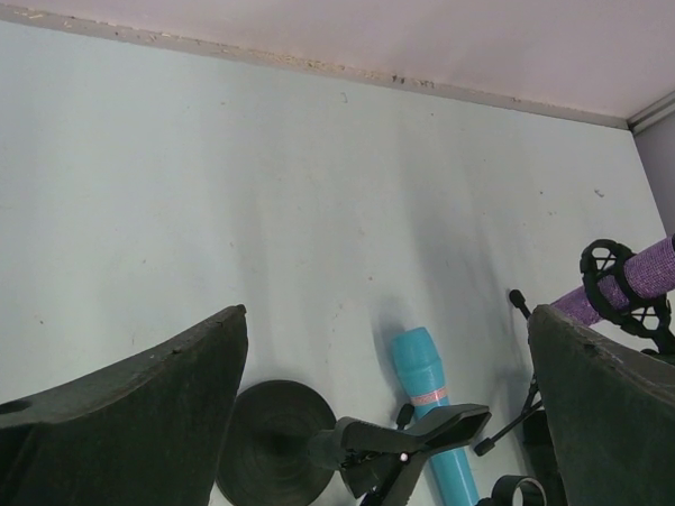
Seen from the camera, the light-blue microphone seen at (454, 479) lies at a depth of 17.6 in.
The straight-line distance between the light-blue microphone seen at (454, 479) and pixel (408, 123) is 16.2 in.
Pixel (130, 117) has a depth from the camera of 18.5 in.
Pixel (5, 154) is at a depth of 16.6 in.
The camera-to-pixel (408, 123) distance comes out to 23.8 in.
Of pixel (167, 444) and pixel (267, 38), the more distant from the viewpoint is pixel (267, 38).
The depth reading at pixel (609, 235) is 27.5 in.
